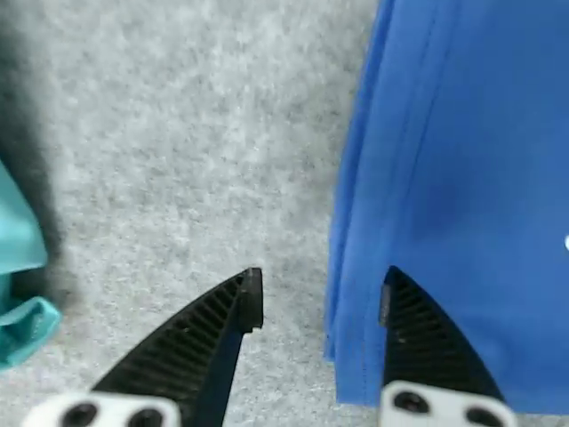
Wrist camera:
Question: Of pixel (x=30, y=282) and pixel (x=171, y=28), which is a longer way from the camera?
Answer: Looks like pixel (x=30, y=282).

Question: Of pixel (x=491, y=315) and pixel (x=339, y=142), which is a longer way from the camera?
Answer: Looks like pixel (x=491, y=315).

Question: Of pixel (x=43, y=347) and pixel (x=444, y=165), which is a longer way from the camera?
Answer: Looks like pixel (x=43, y=347).

Question: What's the camera's distance to pixel (x=20, y=123)? No need to be exact.
Answer: 13 centimeters.

Question: distance pixel (x=20, y=123) and pixel (x=171, y=28)
No need to be exact.
Answer: That's roughly 6 centimeters.

